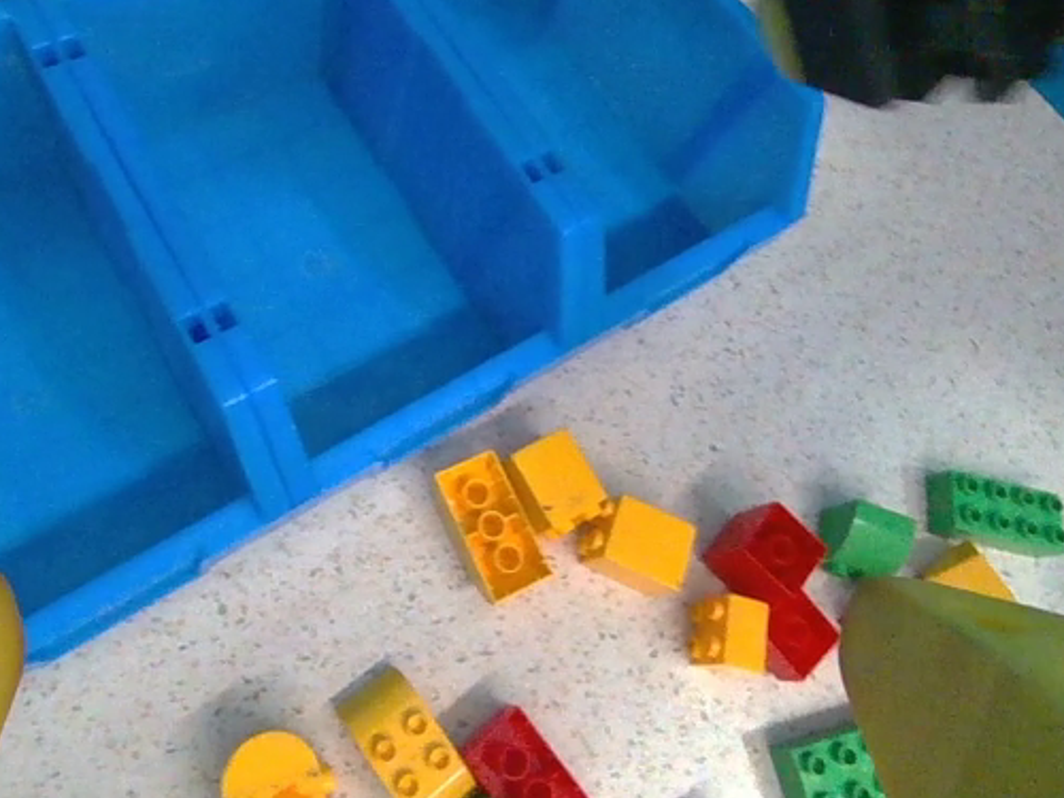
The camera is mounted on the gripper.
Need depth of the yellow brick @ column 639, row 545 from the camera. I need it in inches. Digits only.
14.9
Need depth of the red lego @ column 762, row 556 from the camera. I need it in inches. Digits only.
14.9
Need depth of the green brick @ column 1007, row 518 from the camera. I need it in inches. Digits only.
16.7
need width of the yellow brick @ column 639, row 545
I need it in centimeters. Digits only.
4.6
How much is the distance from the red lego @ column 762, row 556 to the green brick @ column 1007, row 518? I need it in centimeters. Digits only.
15.3
